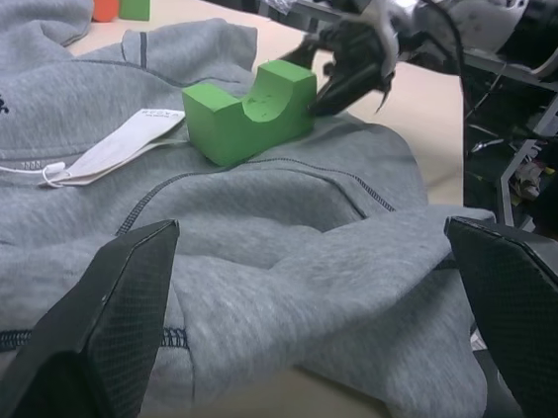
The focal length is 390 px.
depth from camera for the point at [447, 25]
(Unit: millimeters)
309 millimeters

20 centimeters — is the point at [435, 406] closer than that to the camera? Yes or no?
Yes

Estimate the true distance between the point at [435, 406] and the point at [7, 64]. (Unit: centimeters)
37.3 centimeters

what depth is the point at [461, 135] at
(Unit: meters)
0.453 meters

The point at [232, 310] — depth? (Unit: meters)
0.109 meters

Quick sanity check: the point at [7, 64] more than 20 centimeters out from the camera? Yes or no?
Yes

